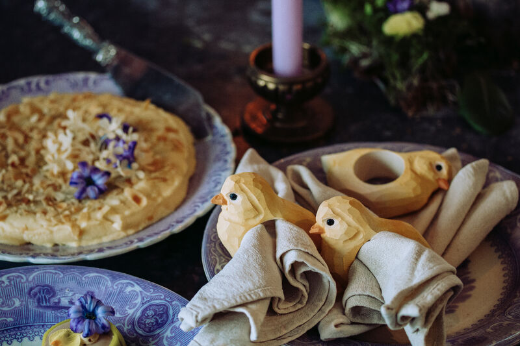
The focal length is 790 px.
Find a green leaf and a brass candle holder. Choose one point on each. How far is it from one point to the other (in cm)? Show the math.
Green leaf: at (485, 105), depth ~ 79.9 cm
Brass candle holder: at (287, 98), depth ~ 75.0 cm
Gap across the image ~ 20.3 cm
Depth gap = 79.9 - 75.0 = 4.9 cm
Straight-line distance = sqrt(gap across the image**2 + depth gap**2) = sqrt(20.3**2 + 4.9**2) = 20.9 cm
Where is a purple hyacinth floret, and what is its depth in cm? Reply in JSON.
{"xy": [90, 316], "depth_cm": 54.7}
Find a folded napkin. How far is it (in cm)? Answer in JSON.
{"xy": [263, 290], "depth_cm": 51.4}
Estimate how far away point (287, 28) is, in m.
0.732
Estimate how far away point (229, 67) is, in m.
0.929
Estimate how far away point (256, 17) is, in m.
1.034
